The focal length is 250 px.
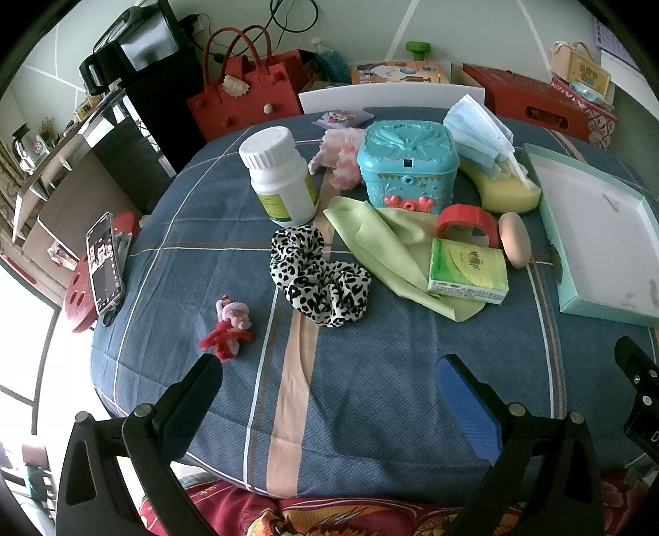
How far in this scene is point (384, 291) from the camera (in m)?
0.203

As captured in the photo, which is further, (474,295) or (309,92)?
(309,92)

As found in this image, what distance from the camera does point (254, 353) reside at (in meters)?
0.201

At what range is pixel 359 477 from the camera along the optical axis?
0.132 meters

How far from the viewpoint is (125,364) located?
8.62 inches

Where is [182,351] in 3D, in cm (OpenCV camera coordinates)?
(-14.6, 6.8, 21.6)

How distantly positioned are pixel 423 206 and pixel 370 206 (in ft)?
0.158

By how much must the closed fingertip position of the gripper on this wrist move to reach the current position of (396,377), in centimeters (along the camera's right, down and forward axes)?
(4.8, 3.1, 3.5)

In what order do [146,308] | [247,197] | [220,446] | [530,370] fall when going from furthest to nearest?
[247,197]
[146,308]
[220,446]
[530,370]

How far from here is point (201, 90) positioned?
0.435 m

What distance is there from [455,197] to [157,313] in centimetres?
36.1

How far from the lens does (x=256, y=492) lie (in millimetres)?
139

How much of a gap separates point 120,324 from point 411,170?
378 millimetres

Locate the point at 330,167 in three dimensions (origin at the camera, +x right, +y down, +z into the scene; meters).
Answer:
(0.003, -0.138, 0.278)

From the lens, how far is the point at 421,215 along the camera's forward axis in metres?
0.204

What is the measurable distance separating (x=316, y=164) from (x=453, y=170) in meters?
0.167

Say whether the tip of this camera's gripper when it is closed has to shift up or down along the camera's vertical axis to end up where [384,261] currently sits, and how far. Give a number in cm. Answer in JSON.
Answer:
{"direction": "up", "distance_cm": 5.4}

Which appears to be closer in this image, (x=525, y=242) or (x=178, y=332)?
(x=525, y=242)

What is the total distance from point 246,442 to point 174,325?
0.482 feet

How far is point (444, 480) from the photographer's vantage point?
0.116 meters

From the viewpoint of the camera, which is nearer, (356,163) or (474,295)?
(474,295)

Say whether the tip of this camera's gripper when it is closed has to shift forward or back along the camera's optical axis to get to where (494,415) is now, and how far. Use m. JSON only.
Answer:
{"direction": "back", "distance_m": 0.073}

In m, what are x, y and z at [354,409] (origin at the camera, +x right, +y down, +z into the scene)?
(0.018, 0.087, 0.160)

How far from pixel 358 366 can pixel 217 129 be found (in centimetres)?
66.2

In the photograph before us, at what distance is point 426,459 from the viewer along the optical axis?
12.9 cm

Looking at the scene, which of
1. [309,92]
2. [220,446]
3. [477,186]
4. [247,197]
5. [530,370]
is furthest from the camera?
[309,92]

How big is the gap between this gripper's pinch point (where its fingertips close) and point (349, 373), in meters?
0.056
